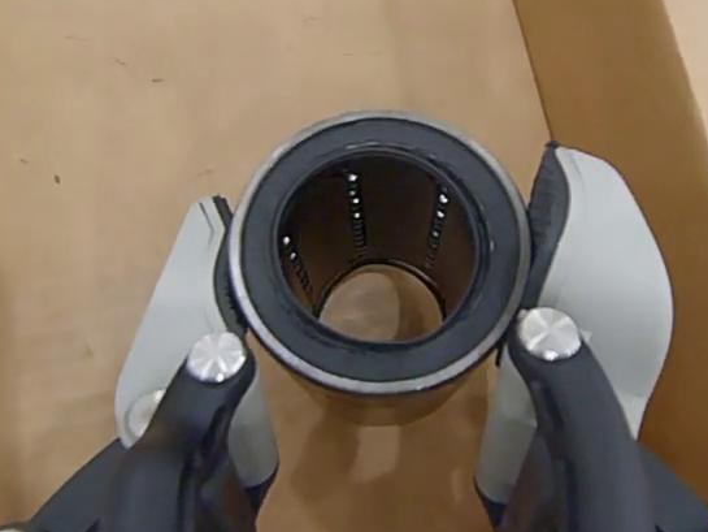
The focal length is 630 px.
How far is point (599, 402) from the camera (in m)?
0.080
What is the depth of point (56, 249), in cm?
18.1
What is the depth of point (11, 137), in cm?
18.7
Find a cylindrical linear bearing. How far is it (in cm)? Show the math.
Position in the image: (374, 358)
Edges: (311, 383), (447, 128)
Apparent size = sqrt((447 - 311)^2 + (383 - 128)^2) = 289 px
True size ≈ 5.1 cm
Distance from the camera = focal length * true size / apparent size = 630 * 5.1 / 289 = 11.1 cm
